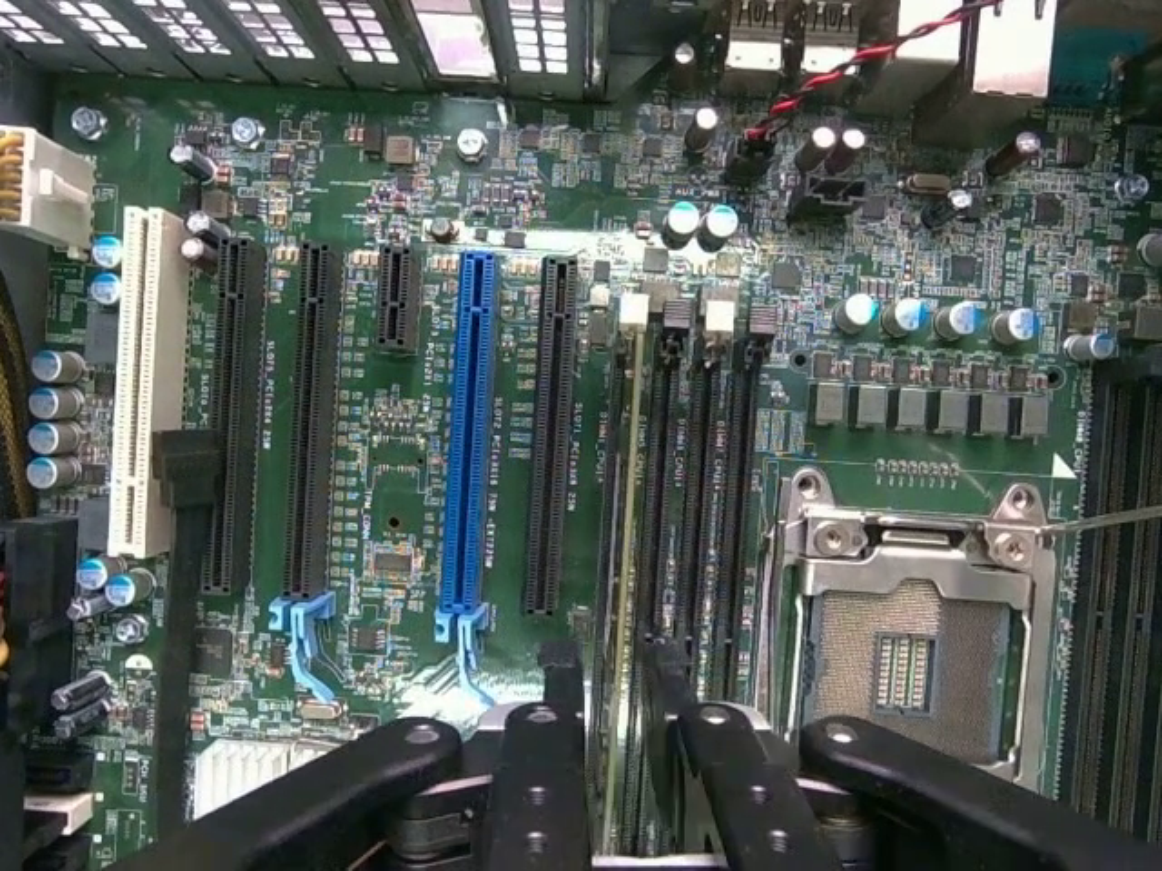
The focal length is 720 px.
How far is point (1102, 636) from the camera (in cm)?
18.5
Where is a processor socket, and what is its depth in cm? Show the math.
Pixel: (906, 636)
Edges: (771, 617), (1050, 637)
Apparent size = √((1050 - 771)² + (637 - 617)²) = 280 px
Real size ≈ 7.4 cm
Depth = focal length · real size / apparent size = 720 · 7.4 / 280 = 19.0 cm
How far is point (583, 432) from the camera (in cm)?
18.7
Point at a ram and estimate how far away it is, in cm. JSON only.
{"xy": [623, 545], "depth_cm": 18.3}
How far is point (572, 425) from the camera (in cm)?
18.7
